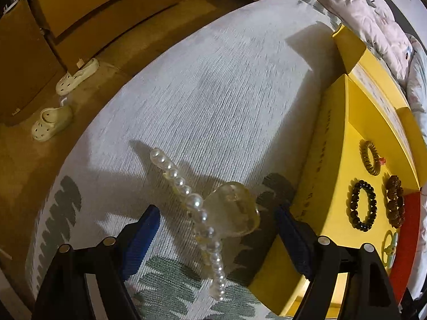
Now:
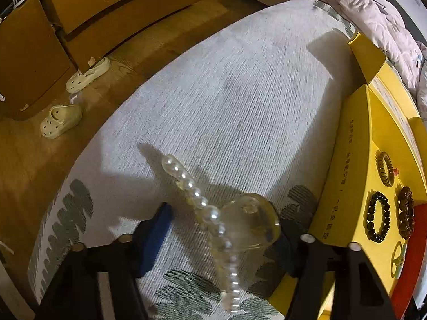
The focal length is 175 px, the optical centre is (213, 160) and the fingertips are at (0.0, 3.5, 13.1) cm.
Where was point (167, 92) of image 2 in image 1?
[147, 90]
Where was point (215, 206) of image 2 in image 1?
[197, 194]
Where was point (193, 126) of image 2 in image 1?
[169, 120]
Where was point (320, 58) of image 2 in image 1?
[300, 51]
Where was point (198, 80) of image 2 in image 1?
[176, 77]
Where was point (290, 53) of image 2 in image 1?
[268, 47]
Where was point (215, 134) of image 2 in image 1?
[190, 127]
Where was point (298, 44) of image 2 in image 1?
[277, 38]
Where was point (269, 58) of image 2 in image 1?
[245, 53]
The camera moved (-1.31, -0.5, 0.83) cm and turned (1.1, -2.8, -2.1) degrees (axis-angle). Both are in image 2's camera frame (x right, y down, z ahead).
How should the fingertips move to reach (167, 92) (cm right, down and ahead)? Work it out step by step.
In image 1: (147, 90)
Lens distortion: too large to triangulate
Depth ≈ 15.1 cm
Right of the camera ≈ -4.3 cm
Down from the camera ≈ -6.4 cm
From the fingertips = (right, down, depth) − fingertips = (-4.3, -6.4, 15.1) − (0.0, 3.5, 13.1) = (-4.3, -9.9, 2.0) cm
Between the fingers? no
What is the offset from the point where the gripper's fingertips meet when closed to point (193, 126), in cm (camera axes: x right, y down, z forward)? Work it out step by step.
In image 1: (169, 120)
Lens distortion: too large to triangulate
Depth ≈ 13.7 cm
Right of the camera = (x − centre x) × depth / focal length = (193 − 213) × 13.7 / 175 = -1.6 cm
Down from the camera = (y − centre y) × depth / focal length = (126 − 160) × 13.7 / 175 = -2.7 cm
From the fingertips = (right, down, depth) − fingertips = (-1.6, -2.7, 13.7) − (0.0, 3.5, 13.1) = (-1.6, -6.2, 0.6) cm
Between the fingers? no
